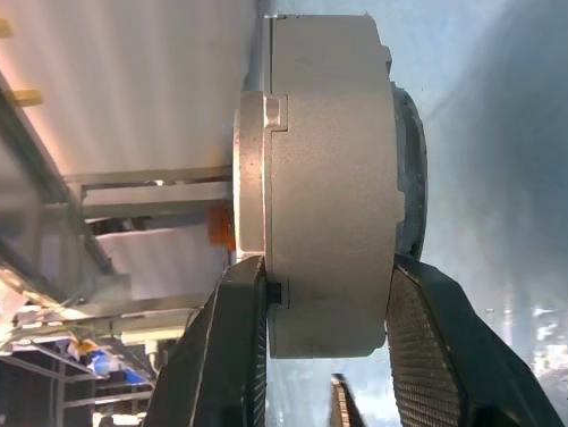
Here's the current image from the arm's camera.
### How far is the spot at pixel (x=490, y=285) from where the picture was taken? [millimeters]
The camera is 164 mm from the spot at pixel (x=490, y=285).

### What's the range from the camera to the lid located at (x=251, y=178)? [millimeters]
95 mm.

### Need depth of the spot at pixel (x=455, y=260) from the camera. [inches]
Roughly 7.3 in.

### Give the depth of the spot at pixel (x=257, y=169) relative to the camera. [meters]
Around 0.095 m.

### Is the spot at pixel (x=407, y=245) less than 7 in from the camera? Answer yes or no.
Yes.

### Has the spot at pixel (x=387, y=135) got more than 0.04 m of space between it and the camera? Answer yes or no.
Yes.

